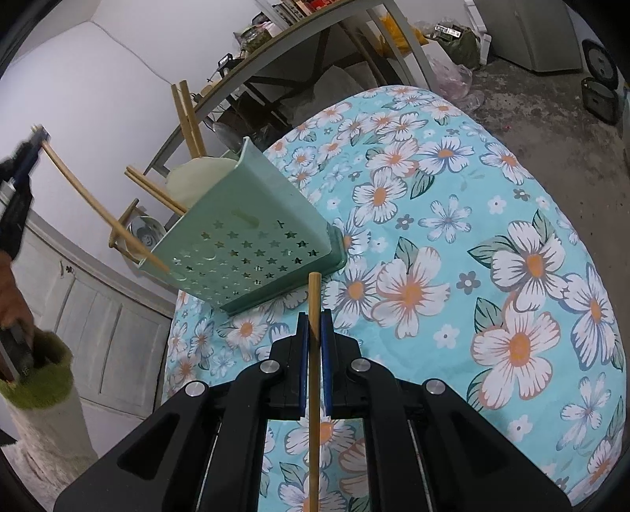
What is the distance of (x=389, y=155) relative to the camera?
259 millimetres

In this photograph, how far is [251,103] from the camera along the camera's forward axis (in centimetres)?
148.0

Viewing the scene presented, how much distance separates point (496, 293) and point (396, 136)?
232mm

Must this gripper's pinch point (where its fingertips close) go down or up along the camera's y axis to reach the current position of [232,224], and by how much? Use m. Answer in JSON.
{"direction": "up", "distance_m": 0.065}

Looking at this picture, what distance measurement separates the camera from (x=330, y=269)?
9.49 inches

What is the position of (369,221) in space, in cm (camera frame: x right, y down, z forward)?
(5.7, -3.9, 23.7)

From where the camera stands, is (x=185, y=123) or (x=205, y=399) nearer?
(x=205, y=399)

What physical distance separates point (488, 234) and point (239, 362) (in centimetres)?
27.5

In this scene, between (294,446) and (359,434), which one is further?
(294,446)

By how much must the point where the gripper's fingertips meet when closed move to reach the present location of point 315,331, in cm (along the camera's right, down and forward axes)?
(0.1, -0.3, -1.7)

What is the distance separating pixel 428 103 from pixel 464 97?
1.069 metres

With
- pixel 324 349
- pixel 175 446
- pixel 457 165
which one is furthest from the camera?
pixel 457 165

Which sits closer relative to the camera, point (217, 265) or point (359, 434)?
point (359, 434)

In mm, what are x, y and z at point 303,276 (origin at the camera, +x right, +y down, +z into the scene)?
(-9, 16, 249)

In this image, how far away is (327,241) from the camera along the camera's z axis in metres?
0.229

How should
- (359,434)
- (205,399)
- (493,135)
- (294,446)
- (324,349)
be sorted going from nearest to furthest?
1. (205,399)
2. (324,349)
3. (359,434)
4. (294,446)
5. (493,135)

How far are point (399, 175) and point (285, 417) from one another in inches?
9.54

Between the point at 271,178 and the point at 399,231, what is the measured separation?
4.74 inches

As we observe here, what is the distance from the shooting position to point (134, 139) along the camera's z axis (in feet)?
4.055

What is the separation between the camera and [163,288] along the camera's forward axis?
1.314m

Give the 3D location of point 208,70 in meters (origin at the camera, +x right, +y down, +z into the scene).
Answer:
(-0.890, -1.631, 1.457)

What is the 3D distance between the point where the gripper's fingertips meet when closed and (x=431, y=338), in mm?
87

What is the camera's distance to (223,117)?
1.322 metres

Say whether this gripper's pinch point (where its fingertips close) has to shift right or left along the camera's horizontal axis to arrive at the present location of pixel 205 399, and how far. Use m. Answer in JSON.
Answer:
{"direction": "left", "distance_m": 0.034}

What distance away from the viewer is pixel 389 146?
26.9cm

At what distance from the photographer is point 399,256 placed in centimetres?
19.8

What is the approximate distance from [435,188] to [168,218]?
5.366 feet
